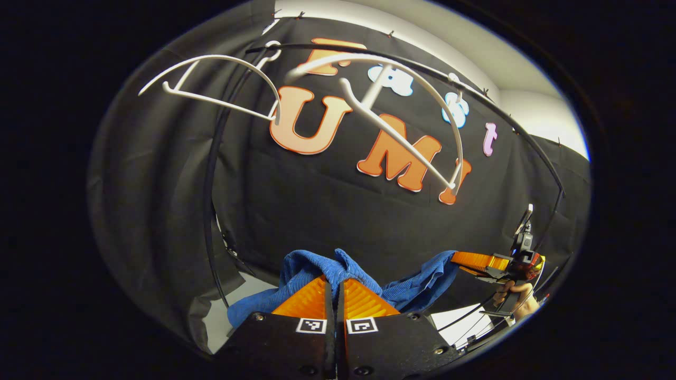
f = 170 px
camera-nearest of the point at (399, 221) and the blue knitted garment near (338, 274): blue knitted garment near (338, 274)
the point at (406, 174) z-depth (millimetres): 706
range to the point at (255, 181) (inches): 28
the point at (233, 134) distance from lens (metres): 0.62
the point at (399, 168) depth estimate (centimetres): 70
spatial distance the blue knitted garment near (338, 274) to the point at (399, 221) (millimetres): 728
